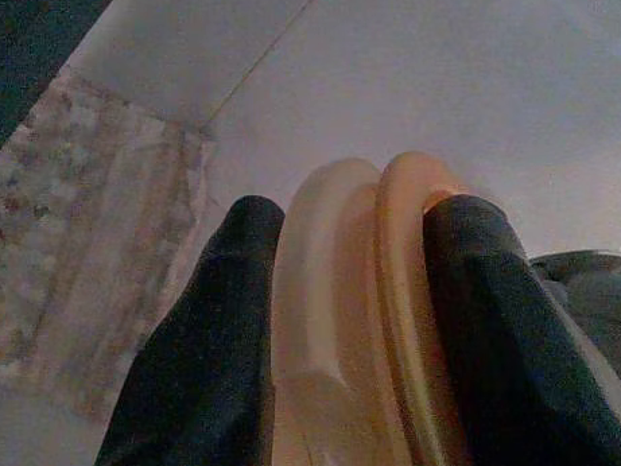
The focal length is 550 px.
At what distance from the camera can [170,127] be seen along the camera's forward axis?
637 millimetres

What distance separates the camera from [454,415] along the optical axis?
0.063 metres

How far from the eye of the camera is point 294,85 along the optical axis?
0.638 metres

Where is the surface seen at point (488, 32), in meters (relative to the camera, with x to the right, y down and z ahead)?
(0.200, -0.225, 0.606)

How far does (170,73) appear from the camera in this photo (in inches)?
24.97

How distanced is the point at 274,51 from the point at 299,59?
31mm

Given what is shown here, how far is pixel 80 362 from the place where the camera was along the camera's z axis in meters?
0.645

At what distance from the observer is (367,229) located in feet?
0.272

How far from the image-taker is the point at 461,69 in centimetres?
61.5

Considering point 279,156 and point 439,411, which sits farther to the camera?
point 279,156

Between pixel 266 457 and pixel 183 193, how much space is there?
1.955ft

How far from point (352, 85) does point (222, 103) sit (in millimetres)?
153

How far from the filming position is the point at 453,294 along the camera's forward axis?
69mm

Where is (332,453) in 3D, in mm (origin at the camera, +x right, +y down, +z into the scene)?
(2, 25, 63)

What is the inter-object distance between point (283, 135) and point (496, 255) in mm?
590

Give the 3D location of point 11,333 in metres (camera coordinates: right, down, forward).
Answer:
(-0.344, 0.115, 0.637)

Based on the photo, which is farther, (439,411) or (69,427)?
(69,427)

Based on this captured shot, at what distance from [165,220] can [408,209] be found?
22.86 inches

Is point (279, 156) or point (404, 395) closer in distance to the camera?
point (404, 395)

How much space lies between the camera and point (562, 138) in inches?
23.84
